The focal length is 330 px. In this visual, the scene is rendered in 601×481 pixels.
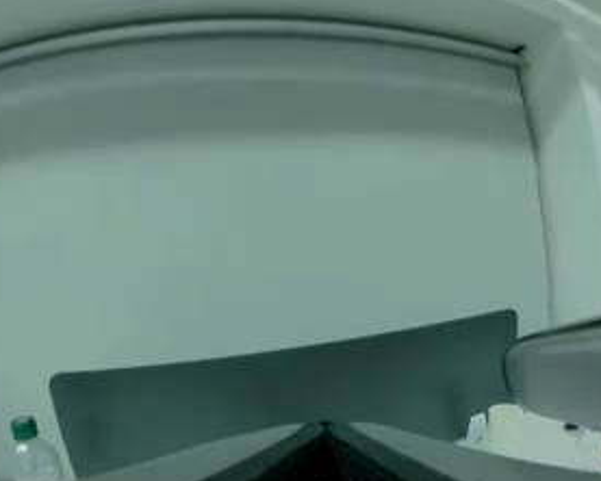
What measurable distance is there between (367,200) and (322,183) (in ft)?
0.397

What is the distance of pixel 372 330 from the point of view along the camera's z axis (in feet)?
2.515

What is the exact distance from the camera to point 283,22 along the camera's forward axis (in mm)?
771

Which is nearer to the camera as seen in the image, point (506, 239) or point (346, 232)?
point (346, 232)

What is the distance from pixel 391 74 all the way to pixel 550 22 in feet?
1.838

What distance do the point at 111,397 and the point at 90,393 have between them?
0.110 ft

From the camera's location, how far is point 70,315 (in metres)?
0.655

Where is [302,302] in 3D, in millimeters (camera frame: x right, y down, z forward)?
(4, 143, 746)

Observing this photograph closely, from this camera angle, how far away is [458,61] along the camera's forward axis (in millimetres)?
896

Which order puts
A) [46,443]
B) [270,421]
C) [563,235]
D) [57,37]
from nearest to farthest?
[46,443]
[270,421]
[57,37]
[563,235]

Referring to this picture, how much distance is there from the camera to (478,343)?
0.526m

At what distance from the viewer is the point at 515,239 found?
0.868 m

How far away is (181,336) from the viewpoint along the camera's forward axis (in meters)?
0.694

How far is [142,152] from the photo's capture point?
71.9 centimetres

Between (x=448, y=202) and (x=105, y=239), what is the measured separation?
0.857m

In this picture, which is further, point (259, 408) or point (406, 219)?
point (406, 219)

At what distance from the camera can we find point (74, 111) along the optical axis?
2.297 ft

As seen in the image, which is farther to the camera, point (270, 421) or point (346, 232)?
point (346, 232)

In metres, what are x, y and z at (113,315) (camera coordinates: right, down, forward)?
(-0.420, 0.163, 0.673)

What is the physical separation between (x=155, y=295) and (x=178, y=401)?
0.324 meters

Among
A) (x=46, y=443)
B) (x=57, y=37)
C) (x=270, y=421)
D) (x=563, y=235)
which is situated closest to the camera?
(x=46, y=443)

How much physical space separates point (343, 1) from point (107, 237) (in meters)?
0.824

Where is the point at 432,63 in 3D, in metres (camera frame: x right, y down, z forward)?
(0.386, -0.534, 0.877)
